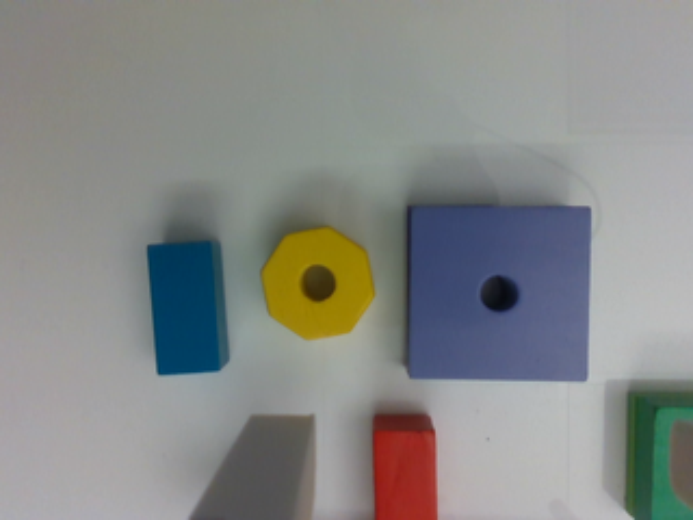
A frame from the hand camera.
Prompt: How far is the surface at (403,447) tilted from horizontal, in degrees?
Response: ~1 degree

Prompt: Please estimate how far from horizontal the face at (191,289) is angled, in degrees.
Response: ~2 degrees

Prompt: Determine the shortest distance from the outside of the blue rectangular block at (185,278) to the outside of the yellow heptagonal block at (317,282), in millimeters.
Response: ~21 mm

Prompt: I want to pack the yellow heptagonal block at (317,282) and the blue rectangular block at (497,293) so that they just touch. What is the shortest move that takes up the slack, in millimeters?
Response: ~16 mm

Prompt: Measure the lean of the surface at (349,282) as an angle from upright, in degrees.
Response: ~89 degrees

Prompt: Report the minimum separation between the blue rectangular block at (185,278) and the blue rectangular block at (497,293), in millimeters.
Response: ~84 mm

